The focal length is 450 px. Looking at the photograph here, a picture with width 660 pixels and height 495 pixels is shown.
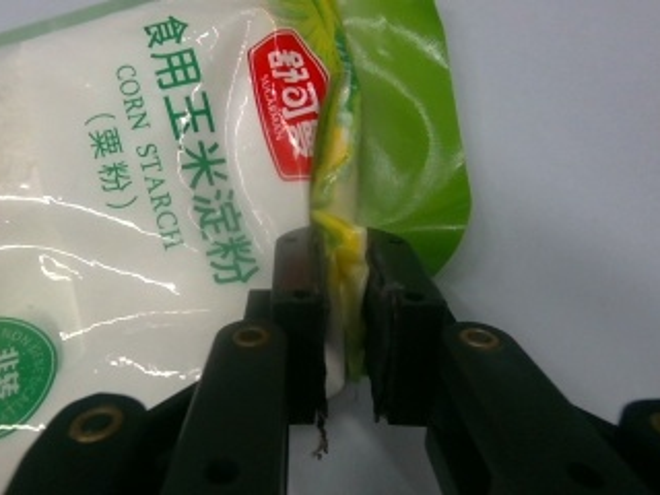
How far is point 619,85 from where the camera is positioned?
14.9 cm

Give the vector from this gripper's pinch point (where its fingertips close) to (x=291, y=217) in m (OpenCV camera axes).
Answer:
(-0.008, -0.015, -0.011)

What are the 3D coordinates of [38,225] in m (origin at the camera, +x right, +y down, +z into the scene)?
(-0.068, -0.005, 0.098)

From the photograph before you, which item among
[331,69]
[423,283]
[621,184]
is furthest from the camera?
[621,184]

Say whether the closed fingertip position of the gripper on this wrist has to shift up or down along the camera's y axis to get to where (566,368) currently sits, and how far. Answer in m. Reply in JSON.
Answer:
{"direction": "down", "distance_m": 0.020}

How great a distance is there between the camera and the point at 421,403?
78mm

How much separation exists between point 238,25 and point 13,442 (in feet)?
0.349

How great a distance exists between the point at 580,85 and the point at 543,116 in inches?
0.73

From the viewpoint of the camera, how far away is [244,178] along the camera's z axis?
0.338 feet

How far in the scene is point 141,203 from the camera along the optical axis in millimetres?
102

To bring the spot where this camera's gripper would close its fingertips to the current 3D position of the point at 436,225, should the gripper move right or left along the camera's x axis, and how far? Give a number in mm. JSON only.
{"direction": "right", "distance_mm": 25}

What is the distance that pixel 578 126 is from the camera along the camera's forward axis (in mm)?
142

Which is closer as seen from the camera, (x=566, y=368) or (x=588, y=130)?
(x=566, y=368)

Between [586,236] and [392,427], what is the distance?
0.074m

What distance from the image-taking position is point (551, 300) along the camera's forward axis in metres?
0.118

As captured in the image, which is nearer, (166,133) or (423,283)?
(423,283)

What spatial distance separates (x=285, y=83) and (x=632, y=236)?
10.0 centimetres

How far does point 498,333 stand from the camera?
7.5cm

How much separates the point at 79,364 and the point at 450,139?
10.0cm

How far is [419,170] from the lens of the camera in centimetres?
11.1

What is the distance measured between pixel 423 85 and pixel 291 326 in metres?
0.077

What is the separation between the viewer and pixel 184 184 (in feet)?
0.337

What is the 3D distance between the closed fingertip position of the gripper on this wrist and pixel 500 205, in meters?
0.055

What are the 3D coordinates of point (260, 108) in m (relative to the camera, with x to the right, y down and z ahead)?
(-0.017, -0.034, 0.107)

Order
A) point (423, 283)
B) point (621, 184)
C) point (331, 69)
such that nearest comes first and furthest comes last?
point (423, 283)
point (331, 69)
point (621, 184)

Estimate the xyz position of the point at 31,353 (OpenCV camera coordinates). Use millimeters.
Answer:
(-61, 22, 87)

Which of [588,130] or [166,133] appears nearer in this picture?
[166,133]
